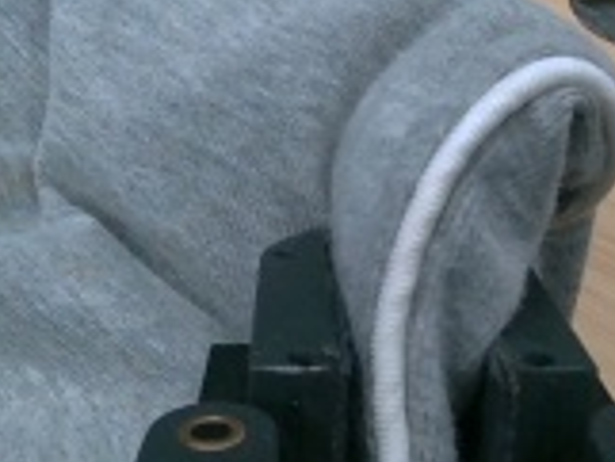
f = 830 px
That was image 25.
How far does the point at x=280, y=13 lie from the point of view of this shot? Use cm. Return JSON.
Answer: {"value_cm": 12.0}
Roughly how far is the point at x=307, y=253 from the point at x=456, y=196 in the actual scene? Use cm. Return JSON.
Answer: {"value_cm": 2.2}
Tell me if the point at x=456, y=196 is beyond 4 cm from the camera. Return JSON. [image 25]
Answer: {"value": true}
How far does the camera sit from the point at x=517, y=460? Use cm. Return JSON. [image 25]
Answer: {"value_cm": 7.6}
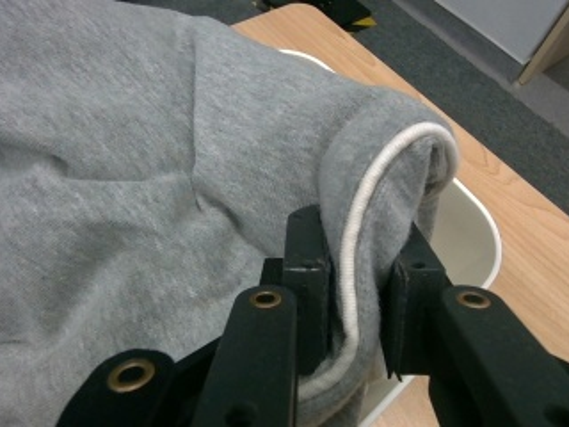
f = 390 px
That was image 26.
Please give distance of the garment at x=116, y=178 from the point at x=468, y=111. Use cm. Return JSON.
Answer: {"value_cm": 133.2}
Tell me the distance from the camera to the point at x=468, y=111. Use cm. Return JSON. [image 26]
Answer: {"value_cm": 121.9}
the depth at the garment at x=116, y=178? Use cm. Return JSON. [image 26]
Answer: {"value_cm": 10.1}
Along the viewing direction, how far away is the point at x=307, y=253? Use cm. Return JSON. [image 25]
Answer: {"value_cm": 9.8}
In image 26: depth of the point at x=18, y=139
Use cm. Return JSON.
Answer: {"value_cm": 9.7}
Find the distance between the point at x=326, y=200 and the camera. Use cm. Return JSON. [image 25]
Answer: {"value_cm": 11.2}
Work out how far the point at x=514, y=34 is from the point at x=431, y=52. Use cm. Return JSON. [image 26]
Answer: {"value_cm": 27.1}
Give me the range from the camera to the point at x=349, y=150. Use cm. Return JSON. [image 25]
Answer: {"value_cm": 9.5}
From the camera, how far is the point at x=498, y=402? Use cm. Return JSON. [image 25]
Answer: {"value_cm": 7.8}
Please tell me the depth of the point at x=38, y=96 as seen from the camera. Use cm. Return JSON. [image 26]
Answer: {"value_cm": 10.0}
